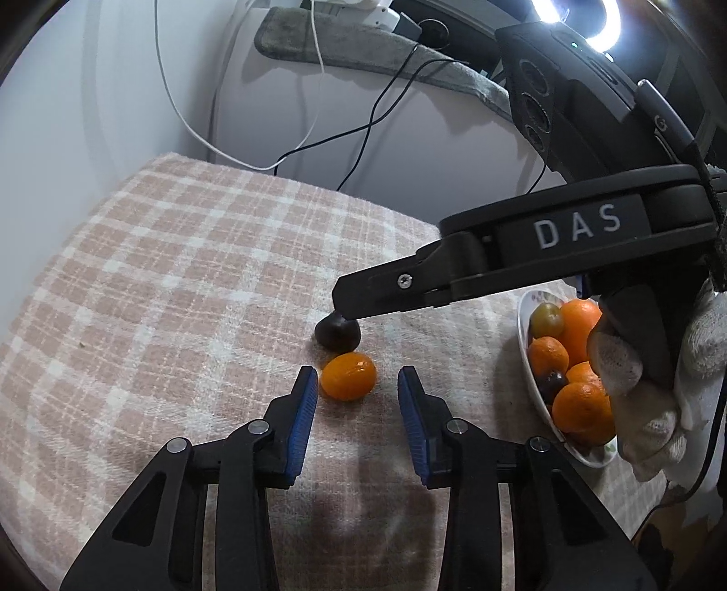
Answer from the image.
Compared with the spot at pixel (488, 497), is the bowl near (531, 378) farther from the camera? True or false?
True.

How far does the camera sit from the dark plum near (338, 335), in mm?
Looks like 148mm.

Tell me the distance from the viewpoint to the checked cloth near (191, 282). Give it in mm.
Its depth is about 149mm.

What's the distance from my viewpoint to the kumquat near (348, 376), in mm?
Close to 132mm.

